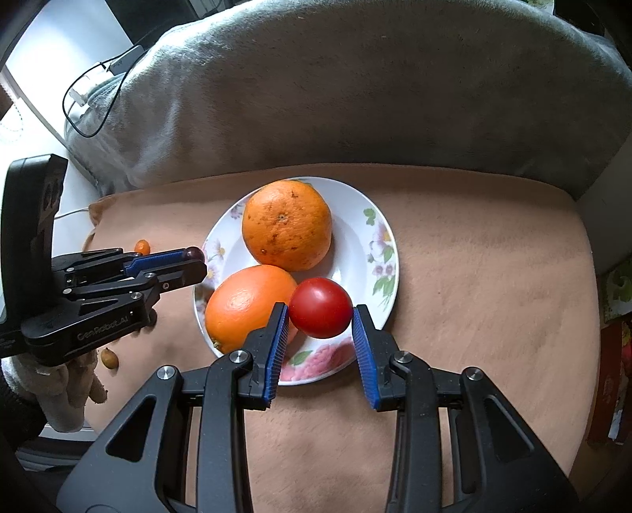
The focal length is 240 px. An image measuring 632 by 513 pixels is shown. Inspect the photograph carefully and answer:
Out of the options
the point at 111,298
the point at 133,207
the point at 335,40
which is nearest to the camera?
the point at 111,298

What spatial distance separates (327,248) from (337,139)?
0.102m

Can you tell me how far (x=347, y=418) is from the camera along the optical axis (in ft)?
0.498

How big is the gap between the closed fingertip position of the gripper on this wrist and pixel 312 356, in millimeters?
52

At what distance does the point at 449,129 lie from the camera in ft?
0.541

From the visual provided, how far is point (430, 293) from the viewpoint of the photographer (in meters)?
0.176

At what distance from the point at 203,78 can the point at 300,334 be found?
8.84 inches

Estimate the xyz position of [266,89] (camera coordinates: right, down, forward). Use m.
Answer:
(-0.041, -0.129, 0.163)

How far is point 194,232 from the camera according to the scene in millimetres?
272

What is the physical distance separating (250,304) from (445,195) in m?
0.188

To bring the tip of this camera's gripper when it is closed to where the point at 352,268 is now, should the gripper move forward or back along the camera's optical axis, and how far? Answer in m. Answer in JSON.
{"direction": "forward", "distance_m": 0.063}

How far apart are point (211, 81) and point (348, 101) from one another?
4.49 inches

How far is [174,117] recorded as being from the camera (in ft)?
0.611

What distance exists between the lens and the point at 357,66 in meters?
0.136

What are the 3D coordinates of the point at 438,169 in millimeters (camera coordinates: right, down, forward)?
(117, -78, 207)

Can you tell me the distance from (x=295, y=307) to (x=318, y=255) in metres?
0.072

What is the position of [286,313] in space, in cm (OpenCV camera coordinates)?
(-1.5, 3.1, 11.5)

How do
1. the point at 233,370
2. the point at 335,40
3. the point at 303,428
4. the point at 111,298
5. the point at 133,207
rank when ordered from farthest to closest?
the point at 133,207, the point at 303,428, the point at 335,40, the point at 111,298, the point at 233,370

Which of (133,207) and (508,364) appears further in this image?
(133,207)

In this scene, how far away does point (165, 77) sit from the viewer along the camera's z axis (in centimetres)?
15.0

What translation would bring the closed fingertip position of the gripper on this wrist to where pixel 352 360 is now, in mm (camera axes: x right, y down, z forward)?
(22, 35, 17)

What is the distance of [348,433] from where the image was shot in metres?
0.145

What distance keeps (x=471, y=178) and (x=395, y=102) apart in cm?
10.7

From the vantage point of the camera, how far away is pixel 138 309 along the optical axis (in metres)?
0.101

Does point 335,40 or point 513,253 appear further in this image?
point 513,253

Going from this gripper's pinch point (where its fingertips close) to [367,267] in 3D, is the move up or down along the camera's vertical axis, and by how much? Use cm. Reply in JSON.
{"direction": "up", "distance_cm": 2.3}

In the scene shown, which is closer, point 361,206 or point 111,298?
point 111,298
